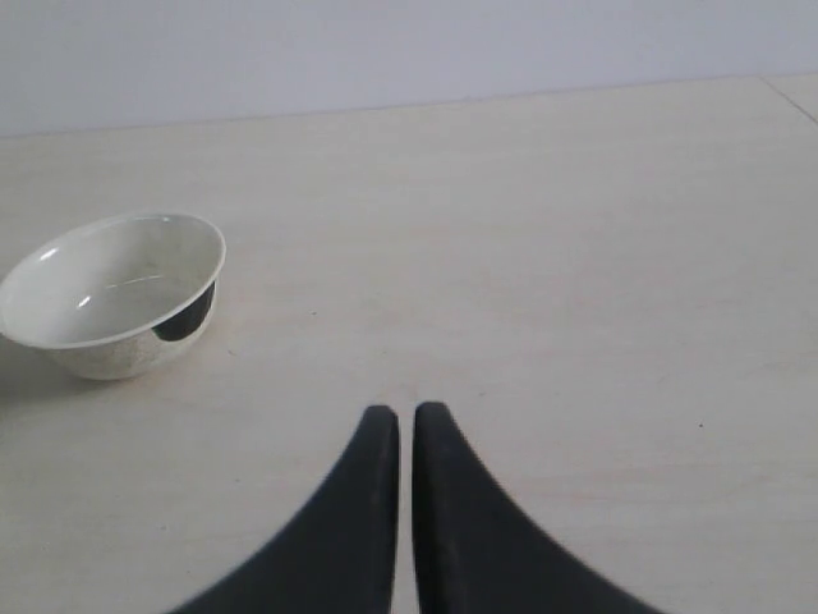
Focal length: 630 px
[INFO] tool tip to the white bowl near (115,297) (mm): 348
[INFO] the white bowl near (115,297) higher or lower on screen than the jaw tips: higher
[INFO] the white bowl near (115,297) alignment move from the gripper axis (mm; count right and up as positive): (-185, -81)
